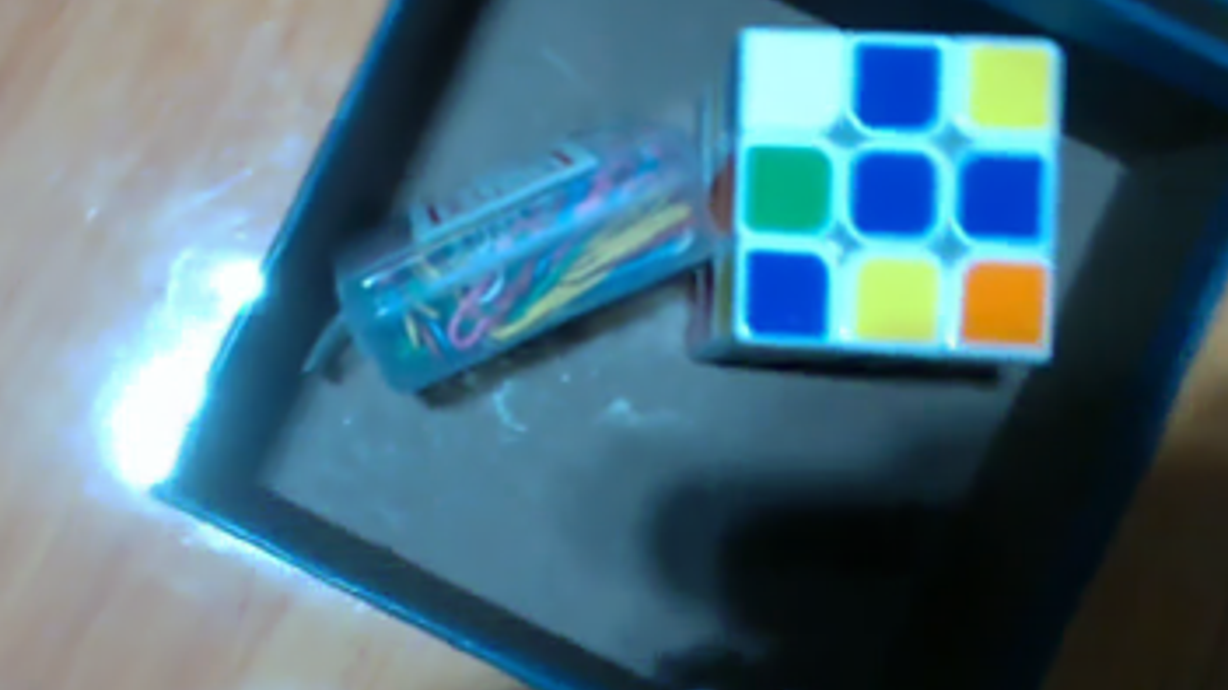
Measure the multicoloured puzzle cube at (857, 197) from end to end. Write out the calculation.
Real size ≈ 5.8 cm
Edges: (716, 192), (1055, 204)
Size in the image = sqrt((1055 - 716)^2 + (204 - 192)^2) = 339 px
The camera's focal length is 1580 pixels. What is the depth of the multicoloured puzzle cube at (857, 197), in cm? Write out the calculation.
Distance from the camera = focal length * real size / size in the image = 1580 * 5.8 / 339 = 27.0 cm
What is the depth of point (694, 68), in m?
0.334
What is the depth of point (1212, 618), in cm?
33.4
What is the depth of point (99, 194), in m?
0.335
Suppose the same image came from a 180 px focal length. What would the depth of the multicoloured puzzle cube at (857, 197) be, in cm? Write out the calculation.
Distance from the camera = focal length * real size / size in the image = 180 * 5.8 / 339 = 3.1 cm
